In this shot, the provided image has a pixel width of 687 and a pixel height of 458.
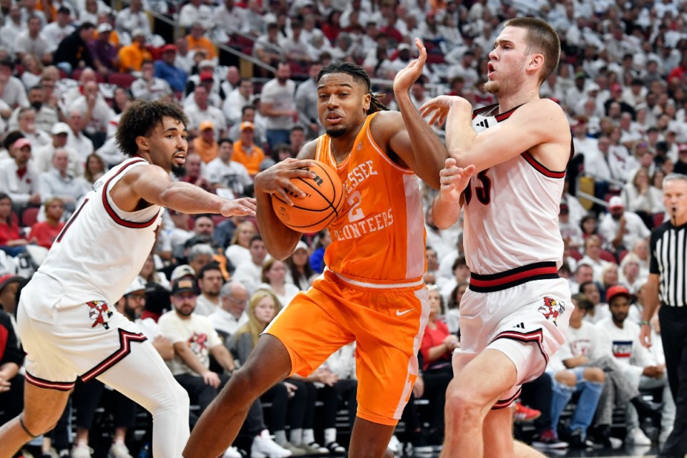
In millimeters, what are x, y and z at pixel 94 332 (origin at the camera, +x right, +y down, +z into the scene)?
(-1387, 577, 5023)

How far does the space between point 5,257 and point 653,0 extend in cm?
2014

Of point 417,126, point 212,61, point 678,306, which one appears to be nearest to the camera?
point 417,126

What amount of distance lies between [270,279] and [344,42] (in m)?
9.02

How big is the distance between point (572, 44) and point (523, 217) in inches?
704

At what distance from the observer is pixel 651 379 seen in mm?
10164

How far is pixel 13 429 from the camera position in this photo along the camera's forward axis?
5246 mm

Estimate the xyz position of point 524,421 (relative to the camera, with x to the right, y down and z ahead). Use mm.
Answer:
(1845, 1962, 9195)

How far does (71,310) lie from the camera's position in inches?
199

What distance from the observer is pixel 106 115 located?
12.7 meters

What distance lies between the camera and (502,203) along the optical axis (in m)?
4.41

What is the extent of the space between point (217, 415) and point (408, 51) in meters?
13.6

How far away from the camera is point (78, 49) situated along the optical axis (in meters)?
13.9

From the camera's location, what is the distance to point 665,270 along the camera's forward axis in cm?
747

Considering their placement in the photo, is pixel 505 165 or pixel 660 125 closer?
pixel 505 165

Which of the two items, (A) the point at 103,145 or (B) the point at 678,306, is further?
(A) the point at 103,145

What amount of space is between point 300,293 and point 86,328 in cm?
121

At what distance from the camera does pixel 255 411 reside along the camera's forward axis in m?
8.16

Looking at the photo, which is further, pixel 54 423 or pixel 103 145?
pixel 103 145

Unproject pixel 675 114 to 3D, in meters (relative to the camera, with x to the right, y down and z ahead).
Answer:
(6.99, -2.41, 18.98)

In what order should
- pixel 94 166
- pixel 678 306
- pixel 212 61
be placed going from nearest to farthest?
pixel 678 306
pixel 94 166
pixel 212 61

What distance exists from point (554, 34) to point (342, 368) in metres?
5.25

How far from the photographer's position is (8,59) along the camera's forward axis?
12.6 m
